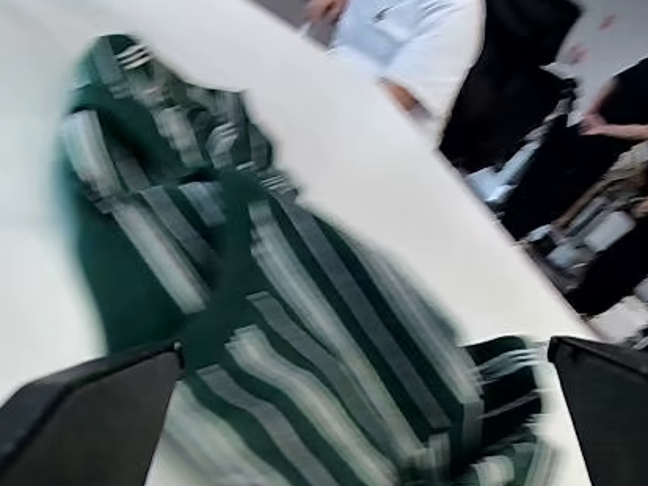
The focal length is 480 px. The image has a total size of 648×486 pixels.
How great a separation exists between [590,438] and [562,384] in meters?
0.01

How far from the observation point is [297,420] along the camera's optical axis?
178 millimetres

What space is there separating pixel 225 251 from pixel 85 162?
0.263 ft

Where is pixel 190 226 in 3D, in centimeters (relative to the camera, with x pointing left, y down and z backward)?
(6.2, -0.7, -23.8)

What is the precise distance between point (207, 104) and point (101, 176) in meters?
0.14

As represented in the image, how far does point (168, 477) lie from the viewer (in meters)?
0.16

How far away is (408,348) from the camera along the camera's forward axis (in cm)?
23.6

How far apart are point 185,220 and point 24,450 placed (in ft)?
0.60

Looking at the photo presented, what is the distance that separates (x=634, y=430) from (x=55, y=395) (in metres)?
0.08

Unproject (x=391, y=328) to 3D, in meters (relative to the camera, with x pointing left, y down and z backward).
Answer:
(-0.035, 0.044, -0.240)

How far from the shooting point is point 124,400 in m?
0.08

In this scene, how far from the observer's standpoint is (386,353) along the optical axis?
23.0 centimetres

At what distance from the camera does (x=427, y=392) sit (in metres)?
0.23

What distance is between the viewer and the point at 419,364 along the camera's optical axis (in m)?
0.23

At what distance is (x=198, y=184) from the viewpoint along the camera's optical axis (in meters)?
0.26

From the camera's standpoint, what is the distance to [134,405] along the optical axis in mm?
84

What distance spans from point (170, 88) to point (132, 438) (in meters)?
0.30

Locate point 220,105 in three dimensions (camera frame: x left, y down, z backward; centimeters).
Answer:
(7.4, -10.0, -37.6)
